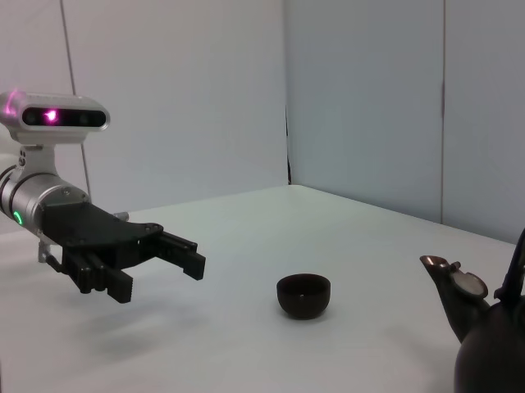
If I drag the spout straight away from the teacup, which way does it move in the image, left or right?
Answer:
Right.
After an up-down flip of the picture, where would the teacup sit relative to the spout: right or left?
Answer:
Left.
